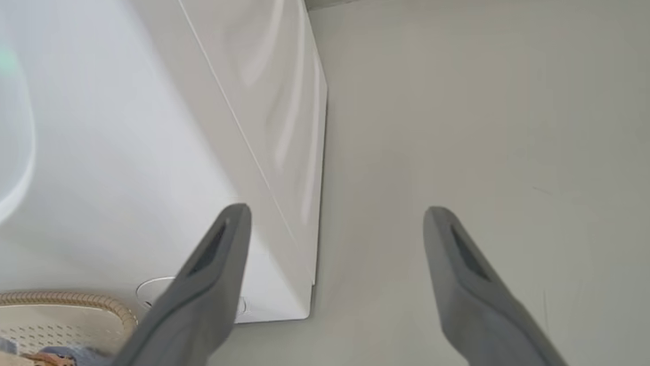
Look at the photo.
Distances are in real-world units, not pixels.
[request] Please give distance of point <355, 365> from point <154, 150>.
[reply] The segment joining point <355, 365> and point <154, 150> has a length of 287 millimetres.
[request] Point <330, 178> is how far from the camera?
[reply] Looking through the camera, point <330, 178> is about 607 millimetres away.
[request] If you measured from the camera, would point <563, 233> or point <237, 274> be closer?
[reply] Between point <563, 233> and point <237, 274>, the lens is nearest to point <237, 274>.
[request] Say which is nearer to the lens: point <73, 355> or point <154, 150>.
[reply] The nearer to the camera, of point <73, 355> and point <154, 150>, is point <154, 150>.
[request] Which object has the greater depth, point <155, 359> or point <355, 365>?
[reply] Looking at point <155, 359> and point <355, 365>, the one further back is point <355, 365>.
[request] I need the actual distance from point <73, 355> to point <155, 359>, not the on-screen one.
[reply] The distance of point <73, 355> from point <155, 359> is about 502 millimetres.
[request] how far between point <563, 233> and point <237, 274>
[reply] distance from point <563, 233> to point <237, 274> is roughly 469 millimetres
